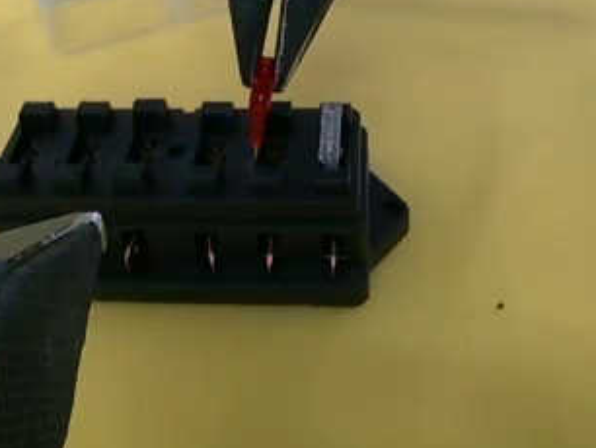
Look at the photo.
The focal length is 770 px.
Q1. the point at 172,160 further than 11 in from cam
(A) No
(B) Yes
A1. A

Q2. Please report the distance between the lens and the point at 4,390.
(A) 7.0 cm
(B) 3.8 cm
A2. A

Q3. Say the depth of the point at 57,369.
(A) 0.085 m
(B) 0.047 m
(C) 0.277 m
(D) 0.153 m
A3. A

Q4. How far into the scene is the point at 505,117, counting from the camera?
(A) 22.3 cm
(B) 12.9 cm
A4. A

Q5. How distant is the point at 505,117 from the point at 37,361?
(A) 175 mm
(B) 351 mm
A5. A

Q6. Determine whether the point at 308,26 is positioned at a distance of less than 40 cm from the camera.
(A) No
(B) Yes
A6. B

